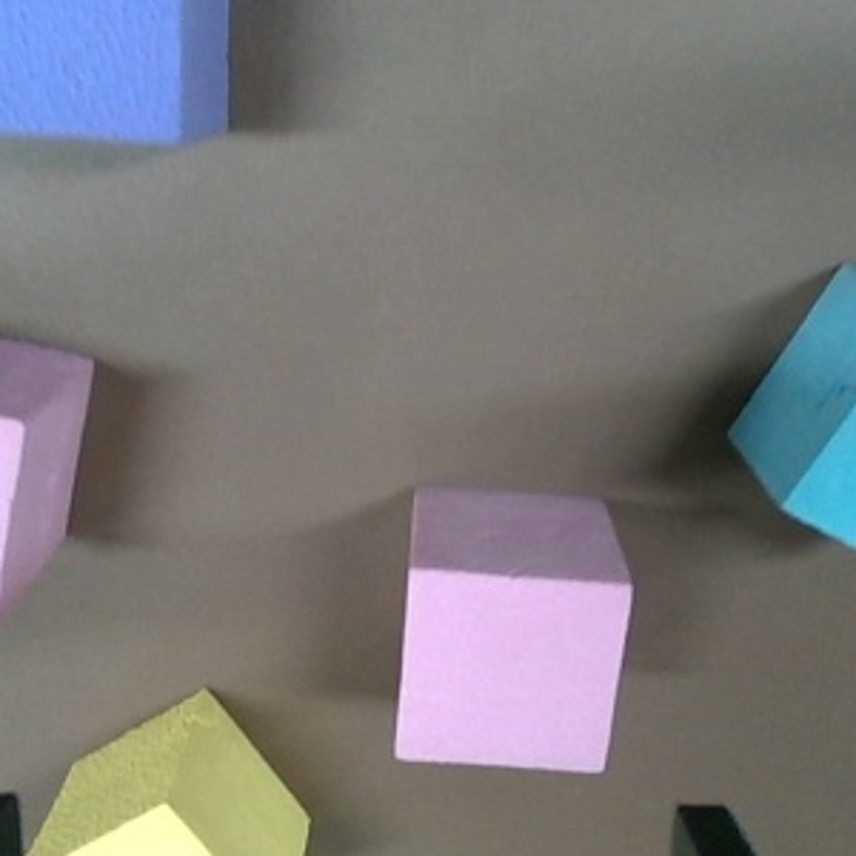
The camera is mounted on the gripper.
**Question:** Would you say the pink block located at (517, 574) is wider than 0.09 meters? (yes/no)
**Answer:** no

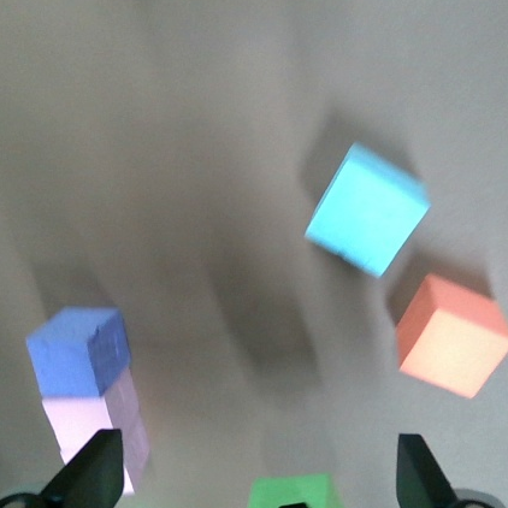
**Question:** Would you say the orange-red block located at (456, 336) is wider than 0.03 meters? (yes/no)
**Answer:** yes

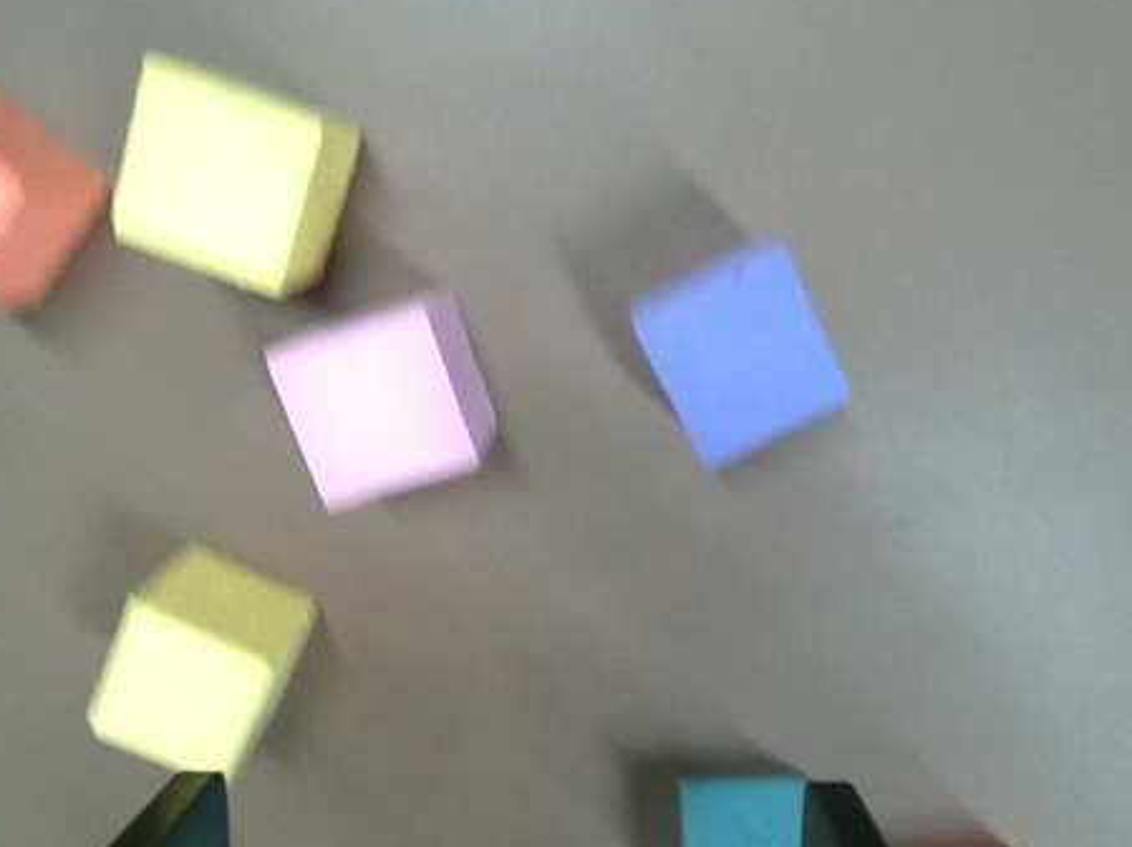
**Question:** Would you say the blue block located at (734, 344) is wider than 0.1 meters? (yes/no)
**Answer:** no

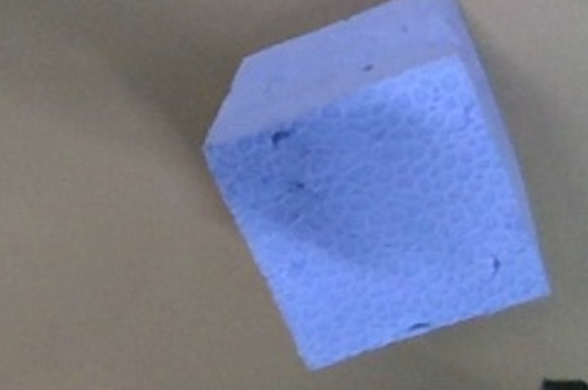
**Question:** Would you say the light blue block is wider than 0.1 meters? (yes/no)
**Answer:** no

